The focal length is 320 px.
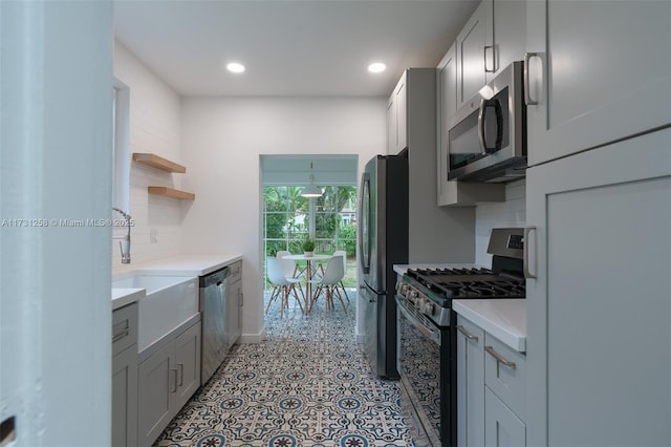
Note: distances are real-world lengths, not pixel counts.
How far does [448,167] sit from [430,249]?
67 cm

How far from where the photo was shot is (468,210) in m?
2.48

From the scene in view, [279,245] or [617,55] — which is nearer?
[617,55]

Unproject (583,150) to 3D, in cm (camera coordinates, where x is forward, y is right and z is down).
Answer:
(71, 55, -16)

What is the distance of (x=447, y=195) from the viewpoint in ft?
7.33

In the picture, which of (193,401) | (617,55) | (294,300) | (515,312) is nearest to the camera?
(617,55)

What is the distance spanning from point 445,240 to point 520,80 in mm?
1356

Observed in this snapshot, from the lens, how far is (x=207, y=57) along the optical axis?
8.36 ft

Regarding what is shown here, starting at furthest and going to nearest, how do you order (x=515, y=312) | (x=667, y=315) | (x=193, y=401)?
(x=193, y=401)
(x=515, y=312)
(x=667, y=315)

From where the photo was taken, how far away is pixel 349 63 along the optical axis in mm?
2650

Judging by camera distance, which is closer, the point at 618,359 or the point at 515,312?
the point at 618,359

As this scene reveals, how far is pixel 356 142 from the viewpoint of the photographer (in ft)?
10.9

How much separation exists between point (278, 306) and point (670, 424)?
4601 mm

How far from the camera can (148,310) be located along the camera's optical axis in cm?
161

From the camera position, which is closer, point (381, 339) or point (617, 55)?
point (617, 55)

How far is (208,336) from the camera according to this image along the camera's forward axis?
231 centimetres

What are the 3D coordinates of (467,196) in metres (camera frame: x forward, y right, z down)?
(2.06, 0.85, -0.17)

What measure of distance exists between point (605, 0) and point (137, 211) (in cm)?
285

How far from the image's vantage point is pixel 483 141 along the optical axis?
1.47 m

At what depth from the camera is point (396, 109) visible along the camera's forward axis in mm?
2777

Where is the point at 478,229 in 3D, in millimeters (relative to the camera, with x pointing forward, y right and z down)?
(2418, 1081, 44)

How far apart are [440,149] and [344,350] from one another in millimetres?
2024

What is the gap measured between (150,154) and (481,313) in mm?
2515
